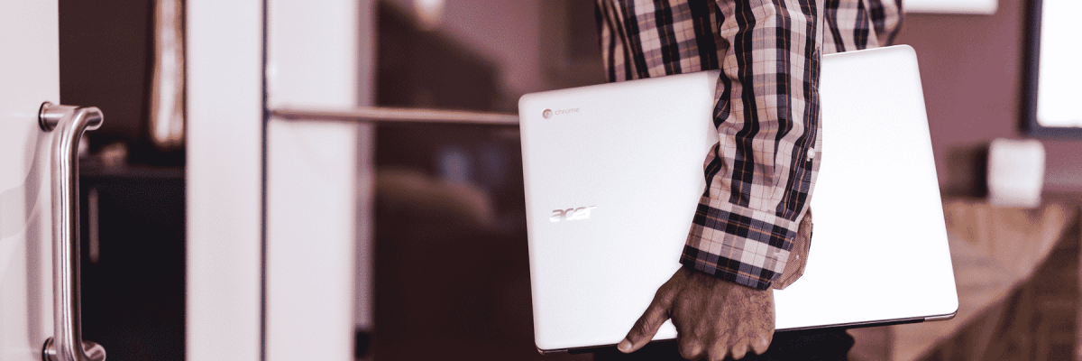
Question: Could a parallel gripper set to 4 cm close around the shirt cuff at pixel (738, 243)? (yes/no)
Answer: no

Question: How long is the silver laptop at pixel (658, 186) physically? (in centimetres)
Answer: Roughly 39 cm.

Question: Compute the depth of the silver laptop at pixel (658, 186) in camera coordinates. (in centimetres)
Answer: Approximately 56 cm.

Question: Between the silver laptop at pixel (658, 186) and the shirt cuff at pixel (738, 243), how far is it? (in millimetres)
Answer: Somewhere around 97 mm.

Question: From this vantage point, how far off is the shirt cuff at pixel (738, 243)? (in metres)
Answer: Approximately 0.50 m.

